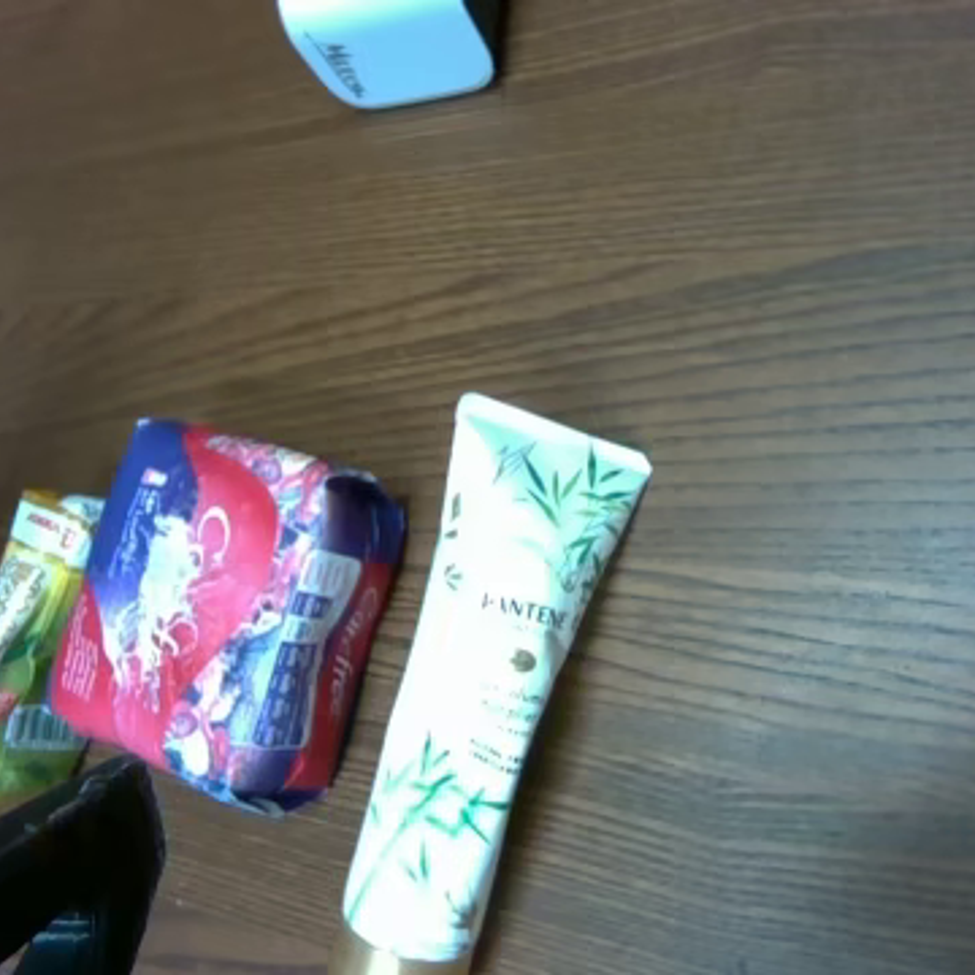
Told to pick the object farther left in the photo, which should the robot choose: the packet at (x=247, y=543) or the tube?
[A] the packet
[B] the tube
[A]
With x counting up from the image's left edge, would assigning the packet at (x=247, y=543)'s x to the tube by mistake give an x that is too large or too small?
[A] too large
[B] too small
[B]
